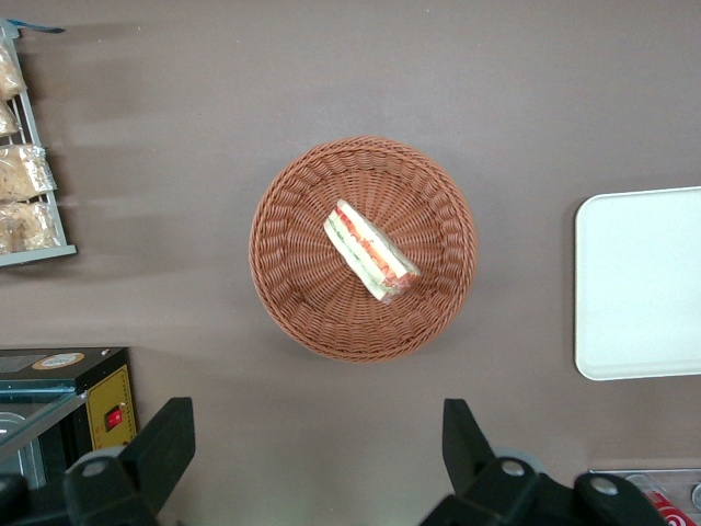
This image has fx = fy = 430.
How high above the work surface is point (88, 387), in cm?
10.3 centimetres

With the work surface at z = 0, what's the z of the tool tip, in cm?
44.6 centimetres

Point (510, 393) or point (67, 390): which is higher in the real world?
point (67, 390)

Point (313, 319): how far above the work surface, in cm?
2.1 centimetres

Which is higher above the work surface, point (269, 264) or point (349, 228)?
point (349, 228)

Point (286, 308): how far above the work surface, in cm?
3.7 centimetres

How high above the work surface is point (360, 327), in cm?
1.8 centimetres

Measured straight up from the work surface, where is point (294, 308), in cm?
2.6 centimetres

